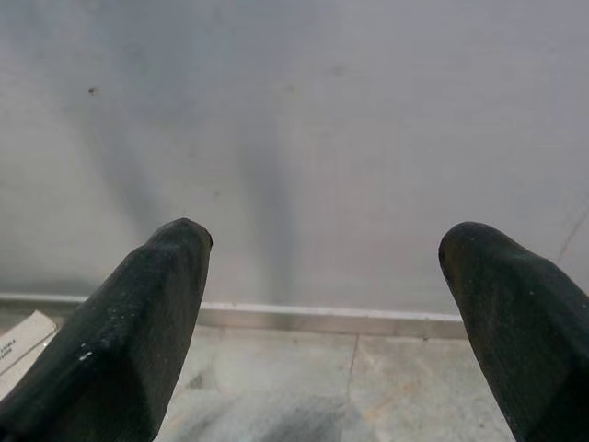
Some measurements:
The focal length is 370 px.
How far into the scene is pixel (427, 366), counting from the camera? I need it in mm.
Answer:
893 mm.
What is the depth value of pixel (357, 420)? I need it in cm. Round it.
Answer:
81 cm.
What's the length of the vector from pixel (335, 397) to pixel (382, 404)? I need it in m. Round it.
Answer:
0.11 m.
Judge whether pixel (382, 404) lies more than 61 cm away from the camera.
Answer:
Yes.
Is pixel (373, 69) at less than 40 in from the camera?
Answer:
Yes.
